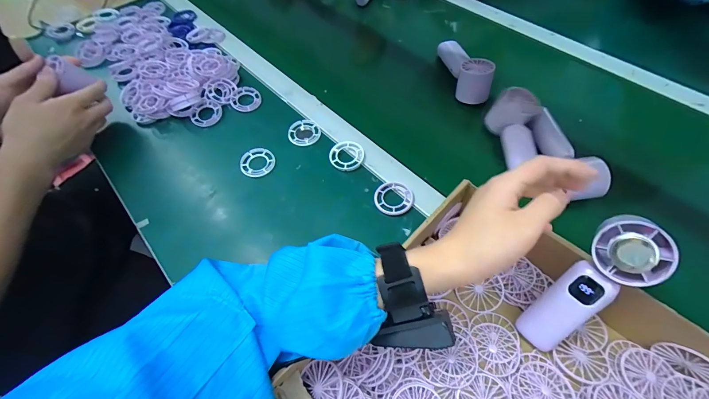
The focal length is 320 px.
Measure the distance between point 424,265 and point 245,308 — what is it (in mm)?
148

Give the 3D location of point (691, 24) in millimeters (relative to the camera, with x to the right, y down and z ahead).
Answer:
(666, -345, 640)

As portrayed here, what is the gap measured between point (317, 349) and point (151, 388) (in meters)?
0.106

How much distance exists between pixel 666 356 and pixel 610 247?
146mm

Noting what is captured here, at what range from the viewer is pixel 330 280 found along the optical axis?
24.9cm

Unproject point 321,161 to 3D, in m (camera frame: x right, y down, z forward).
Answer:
(-0.051, -0.060, 0.506)

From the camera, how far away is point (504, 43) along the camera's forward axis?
1.186 metres

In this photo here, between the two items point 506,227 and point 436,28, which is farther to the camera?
point 436,28

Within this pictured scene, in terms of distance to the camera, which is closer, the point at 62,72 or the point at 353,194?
the point at 353,194

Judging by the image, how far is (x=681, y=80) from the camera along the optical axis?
0.580 metres

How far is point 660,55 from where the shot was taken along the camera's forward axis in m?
0.629

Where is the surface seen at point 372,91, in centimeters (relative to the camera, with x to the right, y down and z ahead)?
(7.2, -41.9, 126.5)

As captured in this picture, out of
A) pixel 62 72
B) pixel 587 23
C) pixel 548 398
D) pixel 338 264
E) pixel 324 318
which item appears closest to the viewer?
pixel 324 318

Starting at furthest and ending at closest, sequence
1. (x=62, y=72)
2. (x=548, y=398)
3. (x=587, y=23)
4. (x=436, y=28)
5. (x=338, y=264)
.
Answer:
(x=436, y=28) → (x=587, y=23) → (x=62, y=72) → (x=548, y=398) → (x=338, y=264)

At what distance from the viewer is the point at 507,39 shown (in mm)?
1171

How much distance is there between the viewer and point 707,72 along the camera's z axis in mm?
574

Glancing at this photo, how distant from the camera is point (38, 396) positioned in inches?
7.31

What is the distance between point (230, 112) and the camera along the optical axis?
59.1 centimetres

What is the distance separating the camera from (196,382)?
0.225 metres

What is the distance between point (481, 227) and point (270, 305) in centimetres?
17.9

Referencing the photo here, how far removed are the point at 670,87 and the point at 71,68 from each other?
102.4 cm

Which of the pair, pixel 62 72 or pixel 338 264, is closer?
pixel 338 264

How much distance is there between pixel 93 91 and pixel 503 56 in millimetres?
1249
